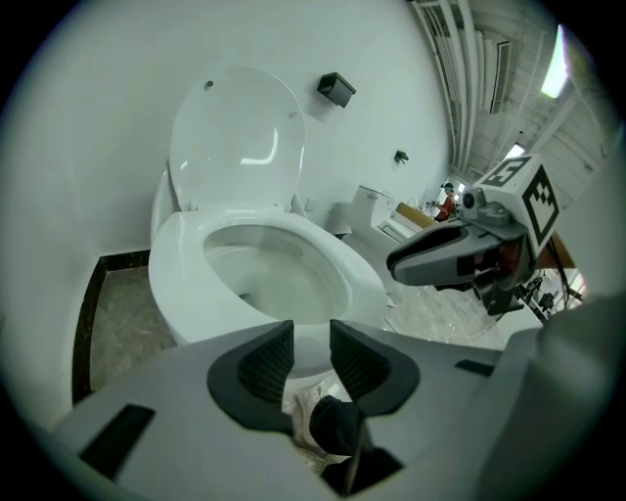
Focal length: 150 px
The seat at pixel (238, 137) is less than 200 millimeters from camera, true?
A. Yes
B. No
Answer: B.
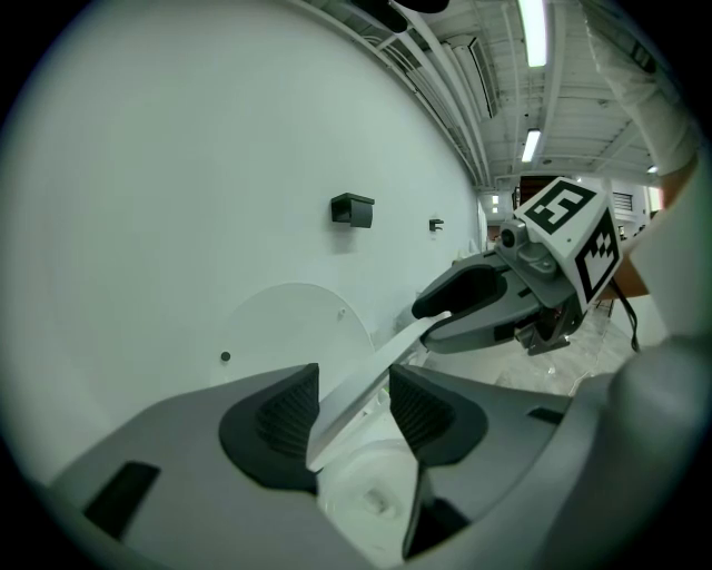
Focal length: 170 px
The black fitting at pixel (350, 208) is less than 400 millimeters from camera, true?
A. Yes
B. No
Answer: B.
